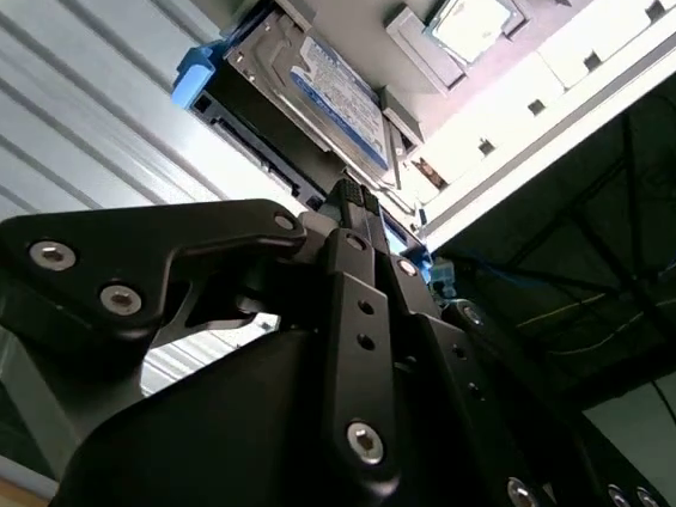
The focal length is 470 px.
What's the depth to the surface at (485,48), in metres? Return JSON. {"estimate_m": 0.272}
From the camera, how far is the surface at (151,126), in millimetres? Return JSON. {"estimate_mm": 323}
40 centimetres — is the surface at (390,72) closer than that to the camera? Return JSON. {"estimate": true}
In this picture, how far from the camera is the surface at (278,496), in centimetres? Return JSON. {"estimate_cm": 6.1}
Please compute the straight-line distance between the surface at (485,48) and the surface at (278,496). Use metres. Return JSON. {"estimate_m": 0.275}
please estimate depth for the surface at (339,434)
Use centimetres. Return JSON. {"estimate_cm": 6.4}
